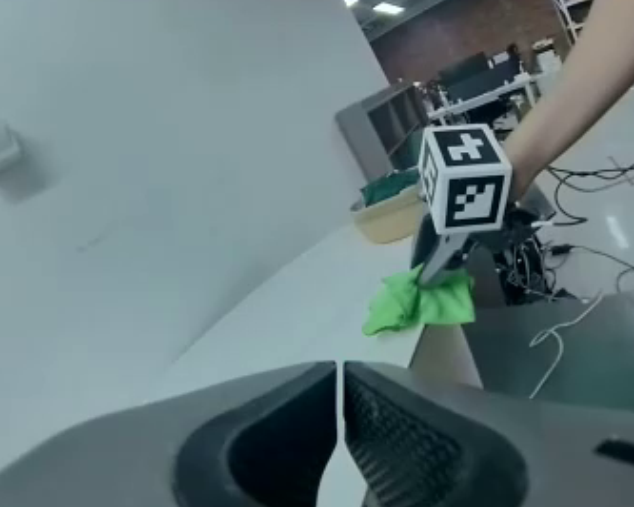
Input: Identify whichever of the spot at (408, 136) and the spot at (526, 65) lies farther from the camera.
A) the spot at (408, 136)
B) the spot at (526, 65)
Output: B
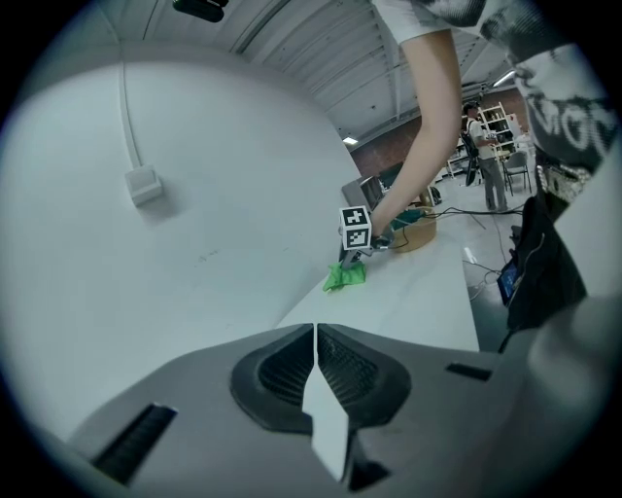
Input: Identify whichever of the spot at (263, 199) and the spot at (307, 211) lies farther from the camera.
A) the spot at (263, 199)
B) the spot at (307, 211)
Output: B
